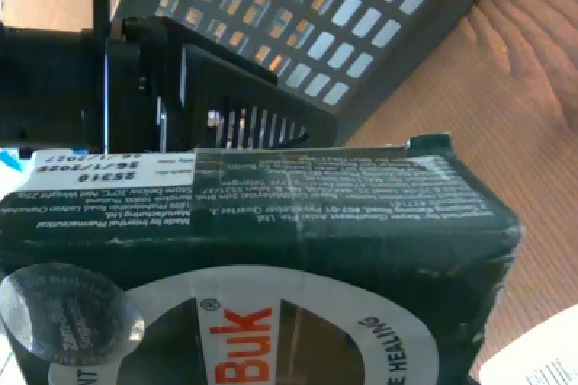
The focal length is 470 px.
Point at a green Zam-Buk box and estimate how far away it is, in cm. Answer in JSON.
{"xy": [249, 292], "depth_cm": 6.1}
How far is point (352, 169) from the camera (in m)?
0.072
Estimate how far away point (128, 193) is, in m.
0.067
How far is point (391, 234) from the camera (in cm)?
5.8
